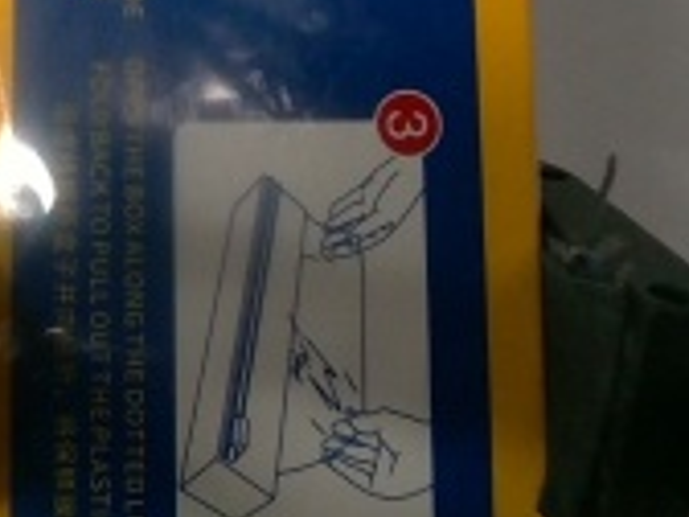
- Find the depth of the spot at column 457, row 92. (in cm) Round it. Answer in JSON.
- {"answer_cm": 9}
- Determine whether the plastic-wrap box seen at column 244, row 92 is located at a distance greater than 10 centimetres from the camera. Answer in JSON.
- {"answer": false}
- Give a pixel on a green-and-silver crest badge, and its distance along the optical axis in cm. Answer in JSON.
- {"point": null, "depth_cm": null}
- What is the true 3D distance from the spot at column 654, row 108 to the spot at column 305, row 338, in cm? Round it. Answer in JSON.
- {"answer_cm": 10}
